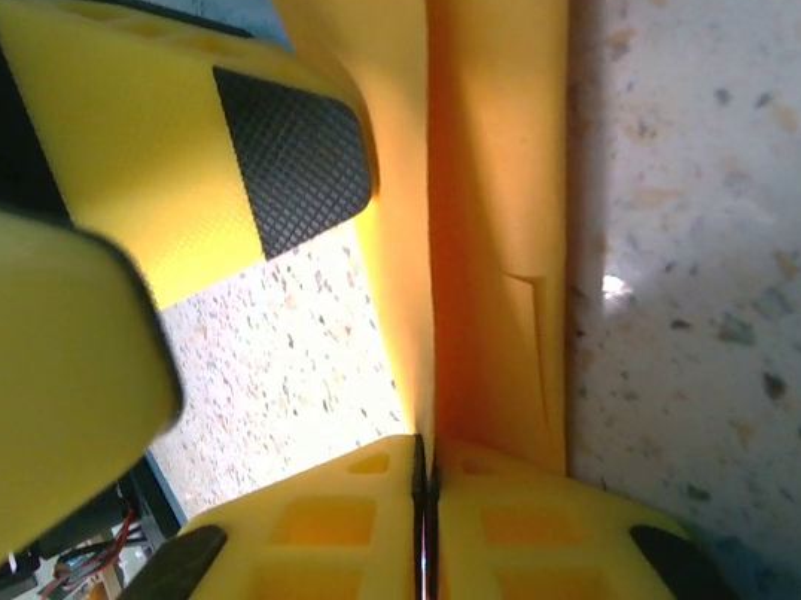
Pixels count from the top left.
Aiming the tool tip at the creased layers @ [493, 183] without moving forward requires 0.7 centimeters to the right and 4.9 centimeters up.
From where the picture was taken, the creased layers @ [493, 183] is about 6.8 centimeters away.
